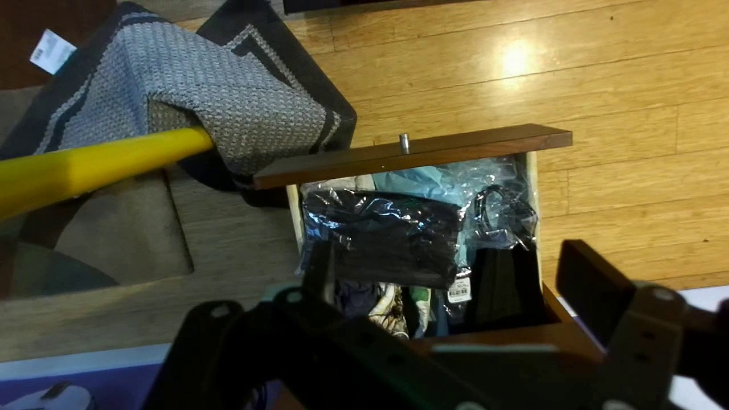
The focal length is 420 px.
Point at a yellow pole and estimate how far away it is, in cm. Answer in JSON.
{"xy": [114, 162], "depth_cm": 68.3}
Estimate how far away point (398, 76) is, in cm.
112.6
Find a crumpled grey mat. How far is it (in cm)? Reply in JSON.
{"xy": [228, 108], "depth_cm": 99.7}
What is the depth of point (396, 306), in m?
0.53
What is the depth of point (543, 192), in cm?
118.3
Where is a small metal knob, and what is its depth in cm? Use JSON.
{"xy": [404, 144], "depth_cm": 49.6}
